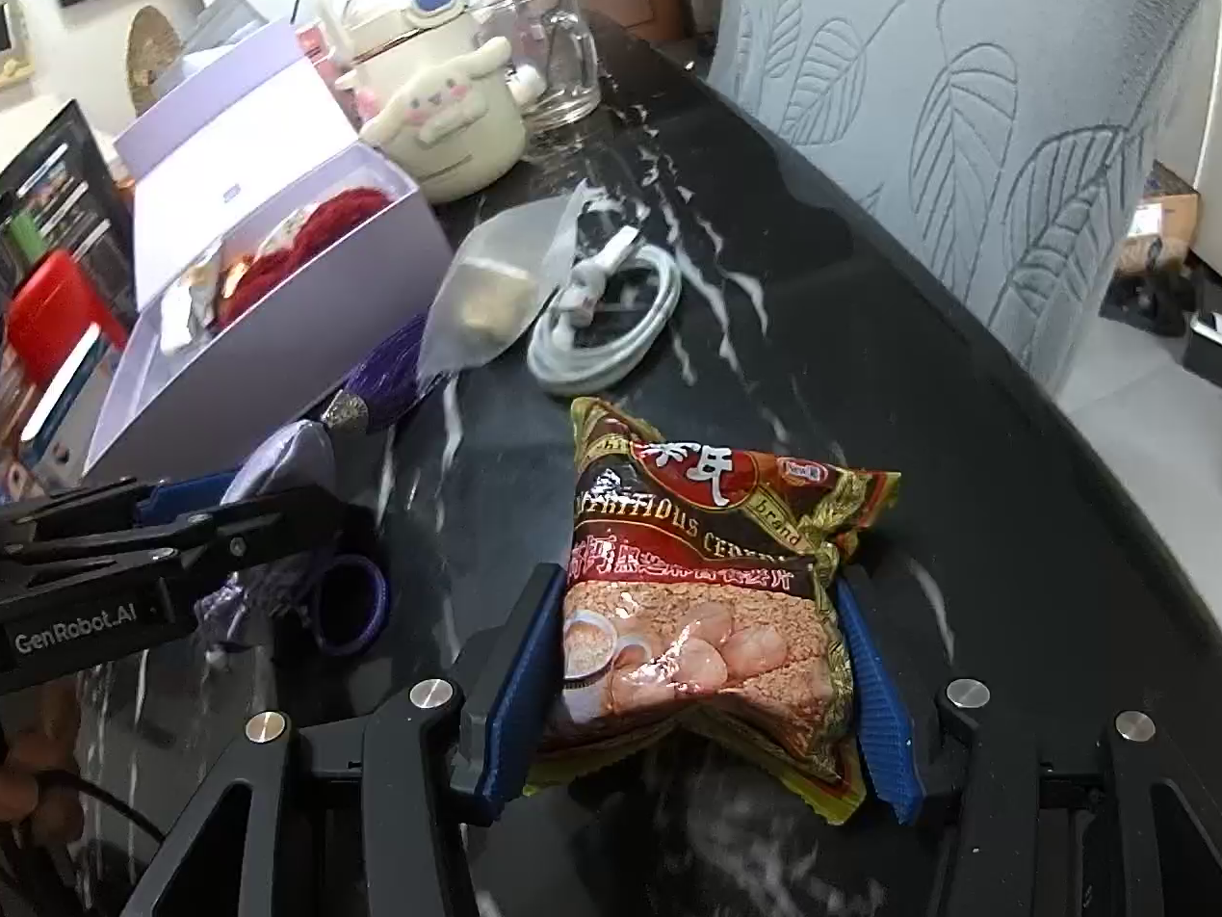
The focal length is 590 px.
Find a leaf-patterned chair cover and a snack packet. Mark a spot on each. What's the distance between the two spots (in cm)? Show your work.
Leaf-patterned chair cover: pixel (961, 16), depth ≈ 24.9 cm
Snack packet: pixel (704, 560), depth ≈ 10.5 cm
Gap in the image plane ≈ 28.6 cm
Depth gap = 24.9 − 10.5 = 14.4 cm
Total distance = √(gap in the image plane² + depth gap²) = √(28.6² + 14.4²) = 32.0 cm
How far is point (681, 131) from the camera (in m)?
0.343
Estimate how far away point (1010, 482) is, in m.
0.143
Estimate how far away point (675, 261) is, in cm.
24.2
